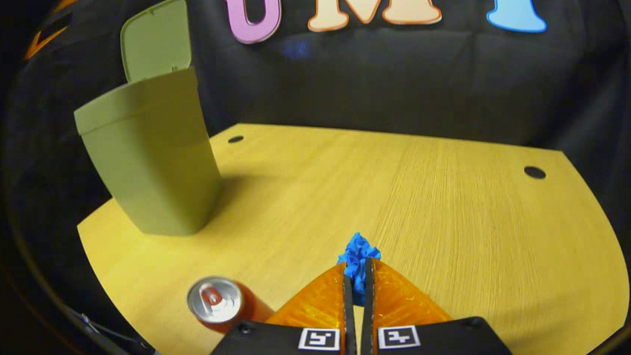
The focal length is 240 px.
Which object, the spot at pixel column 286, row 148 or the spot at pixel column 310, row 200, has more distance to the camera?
spot at pixel column 286, row 148
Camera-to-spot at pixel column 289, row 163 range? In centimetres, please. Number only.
56.9
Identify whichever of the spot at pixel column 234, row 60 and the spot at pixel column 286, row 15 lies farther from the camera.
spot at pixel column 234, row 60
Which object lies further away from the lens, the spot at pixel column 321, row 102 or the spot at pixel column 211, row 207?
spot at pixel column 321, row 102
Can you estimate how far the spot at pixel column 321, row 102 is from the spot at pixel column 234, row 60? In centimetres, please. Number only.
40.1
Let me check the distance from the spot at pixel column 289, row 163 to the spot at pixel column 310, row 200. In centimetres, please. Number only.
16.8
